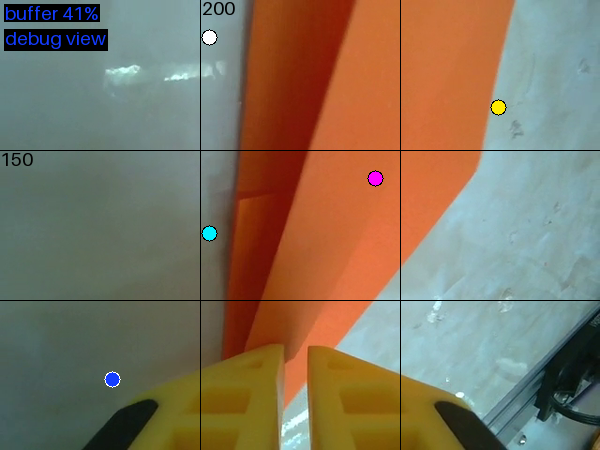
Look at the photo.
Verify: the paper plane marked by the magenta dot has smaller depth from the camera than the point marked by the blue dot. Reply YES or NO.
NO

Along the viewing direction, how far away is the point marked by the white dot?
Roughly 6.5 centimetres

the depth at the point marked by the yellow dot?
Roughly 12.9 centimetres

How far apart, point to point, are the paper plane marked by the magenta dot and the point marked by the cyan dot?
Roughly 4.7 centimetres

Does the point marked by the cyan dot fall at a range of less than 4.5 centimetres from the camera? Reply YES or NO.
NO

